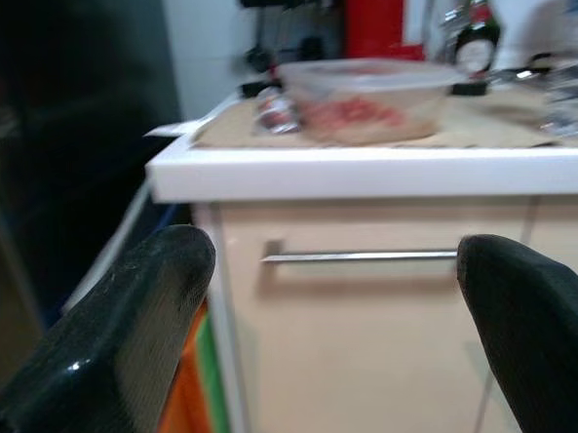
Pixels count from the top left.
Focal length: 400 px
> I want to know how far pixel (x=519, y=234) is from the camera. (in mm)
It's about 372 millimeters away.
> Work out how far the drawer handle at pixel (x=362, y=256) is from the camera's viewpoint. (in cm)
The depth is 36.0 centimeters.
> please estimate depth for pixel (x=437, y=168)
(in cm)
About 33.0 centimeters.
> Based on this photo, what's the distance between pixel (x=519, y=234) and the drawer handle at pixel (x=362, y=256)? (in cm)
Just about 15.4 centimeters.
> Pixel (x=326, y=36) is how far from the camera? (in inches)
I'd say 31.3 inches.
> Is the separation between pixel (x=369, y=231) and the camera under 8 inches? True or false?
false
